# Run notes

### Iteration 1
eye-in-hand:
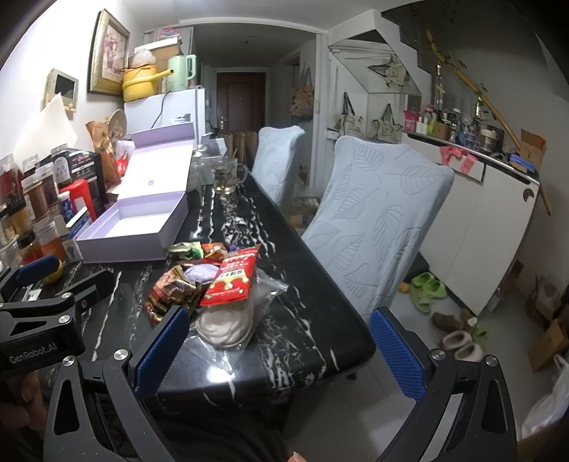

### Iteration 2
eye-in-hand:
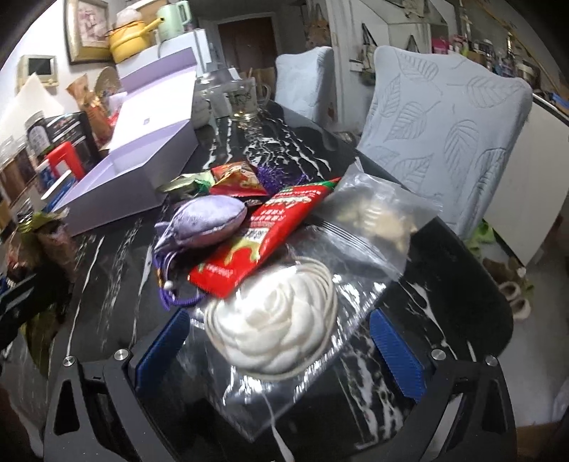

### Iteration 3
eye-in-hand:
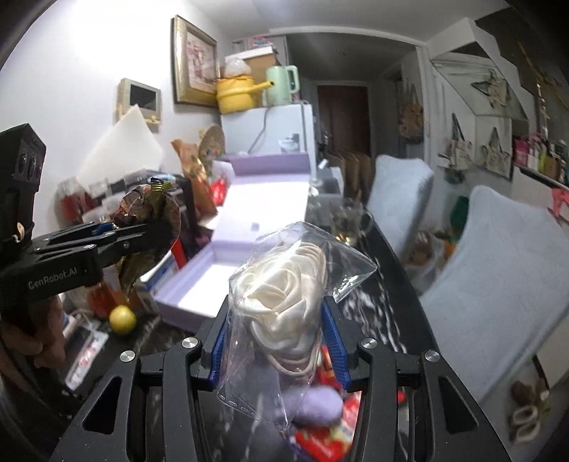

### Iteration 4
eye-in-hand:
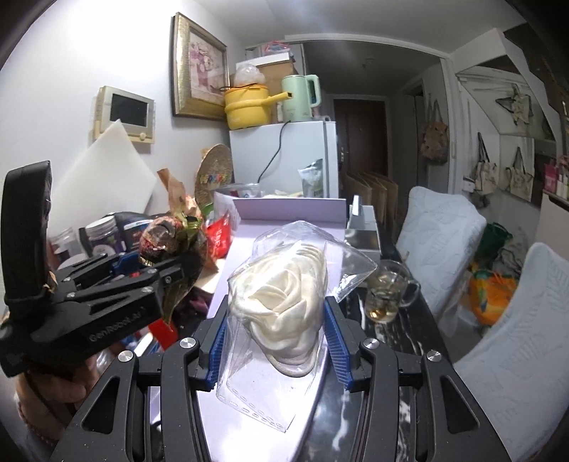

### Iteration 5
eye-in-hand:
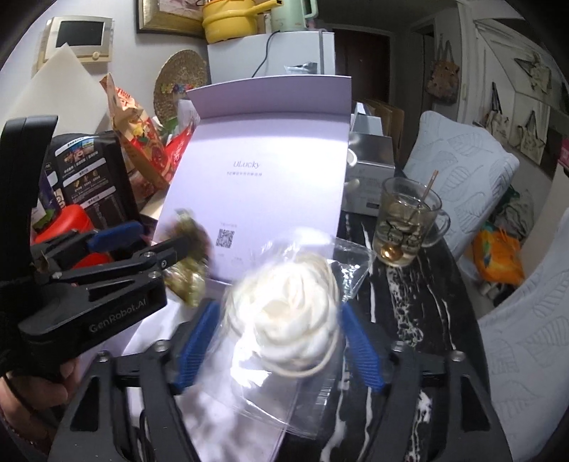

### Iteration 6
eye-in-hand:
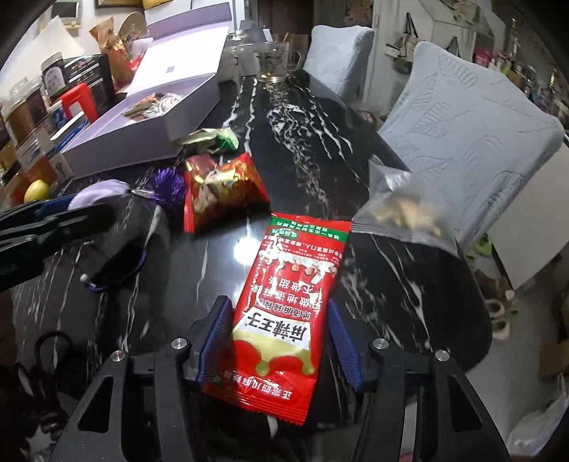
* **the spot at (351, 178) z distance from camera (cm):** 19.6
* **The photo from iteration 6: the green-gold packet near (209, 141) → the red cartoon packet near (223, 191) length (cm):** 10.4
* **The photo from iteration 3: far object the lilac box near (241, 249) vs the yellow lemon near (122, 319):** lilac box
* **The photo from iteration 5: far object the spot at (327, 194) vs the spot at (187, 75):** spot at (187, 75)
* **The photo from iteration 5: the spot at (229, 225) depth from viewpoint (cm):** 22.7
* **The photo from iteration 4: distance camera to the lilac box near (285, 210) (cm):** 41.3
